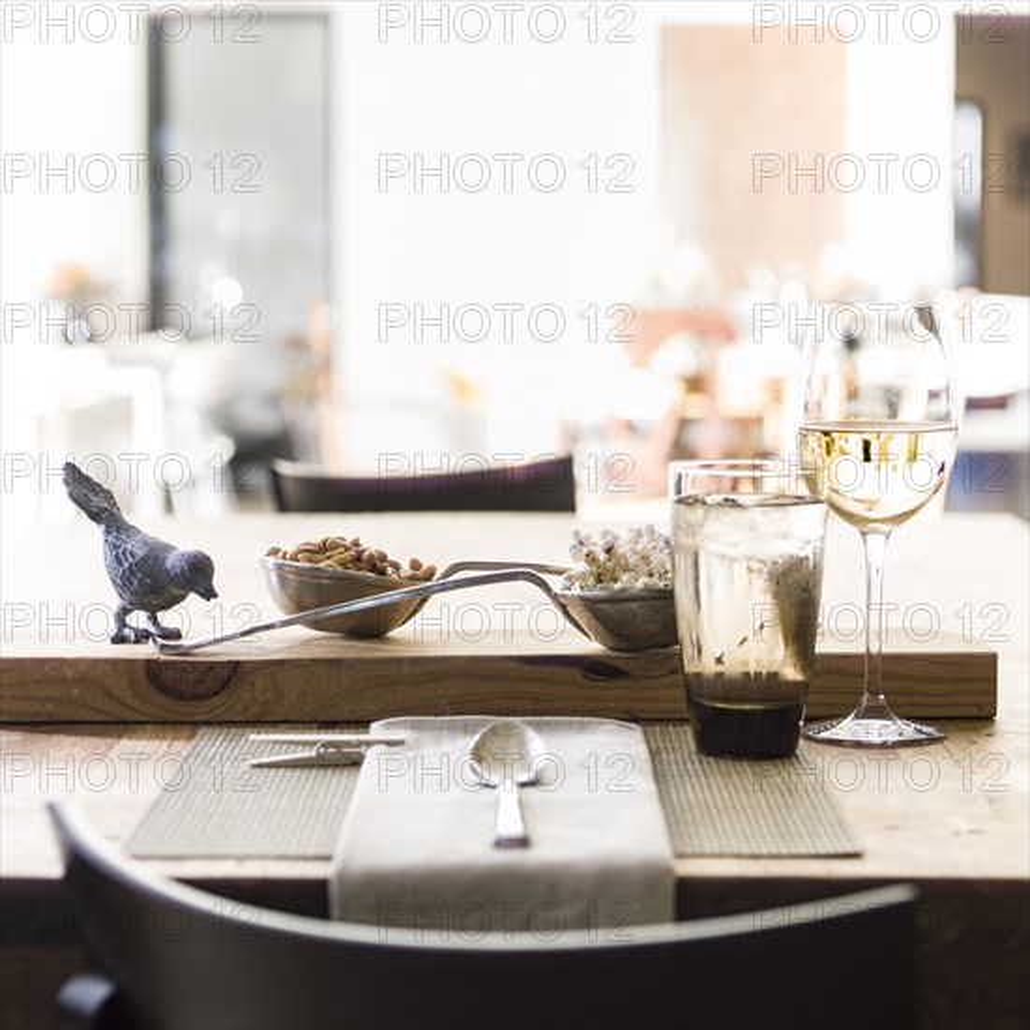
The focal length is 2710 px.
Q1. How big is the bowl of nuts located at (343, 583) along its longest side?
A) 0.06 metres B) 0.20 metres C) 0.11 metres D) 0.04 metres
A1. C

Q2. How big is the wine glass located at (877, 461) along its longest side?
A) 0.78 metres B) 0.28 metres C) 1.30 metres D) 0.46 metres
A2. B

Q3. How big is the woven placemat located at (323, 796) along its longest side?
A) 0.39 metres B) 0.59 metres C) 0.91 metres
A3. A

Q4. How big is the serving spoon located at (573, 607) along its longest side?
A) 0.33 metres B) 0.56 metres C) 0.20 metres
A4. A

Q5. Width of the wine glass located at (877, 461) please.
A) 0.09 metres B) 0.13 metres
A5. A

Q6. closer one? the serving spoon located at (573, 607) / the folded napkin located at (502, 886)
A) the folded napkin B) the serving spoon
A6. A

